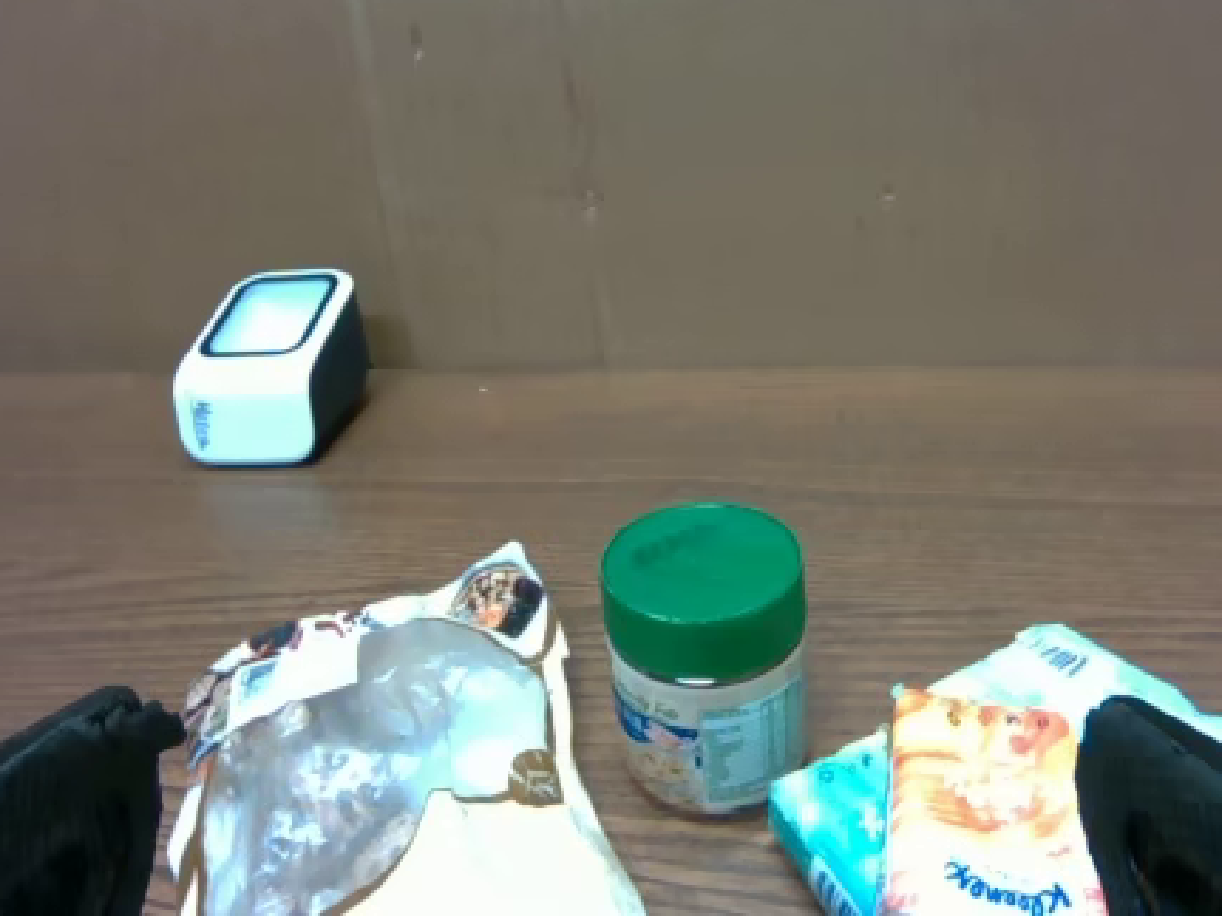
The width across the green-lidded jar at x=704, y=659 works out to 6.1 cm.
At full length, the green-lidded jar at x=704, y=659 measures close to 10.2 cm.
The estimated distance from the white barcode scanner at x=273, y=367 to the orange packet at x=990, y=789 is 45.2 cm.
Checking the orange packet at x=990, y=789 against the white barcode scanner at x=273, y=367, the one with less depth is the orange packet.
